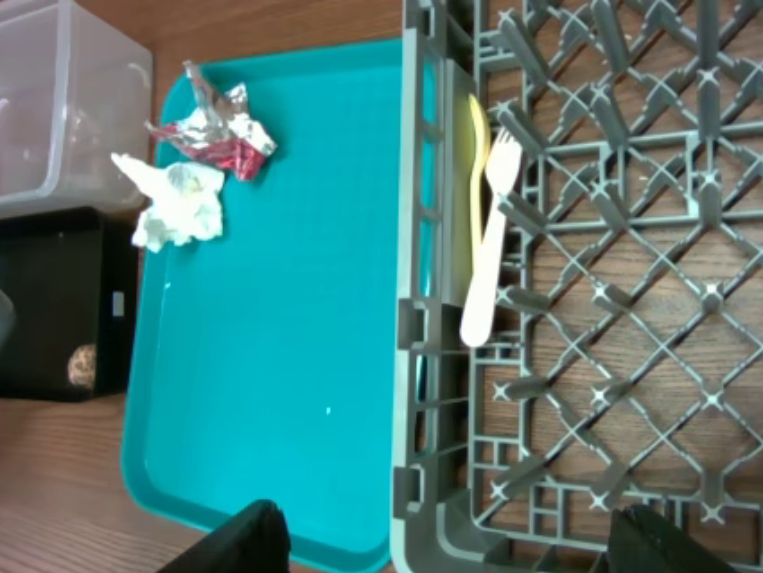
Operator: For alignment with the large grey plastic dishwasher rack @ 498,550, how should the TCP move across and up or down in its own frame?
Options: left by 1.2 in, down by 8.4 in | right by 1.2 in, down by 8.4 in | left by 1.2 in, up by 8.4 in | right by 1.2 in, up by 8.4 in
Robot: right by 1.2 in, down by 8.4 in
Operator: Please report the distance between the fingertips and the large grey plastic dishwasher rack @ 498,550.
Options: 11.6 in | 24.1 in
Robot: 11.6 in
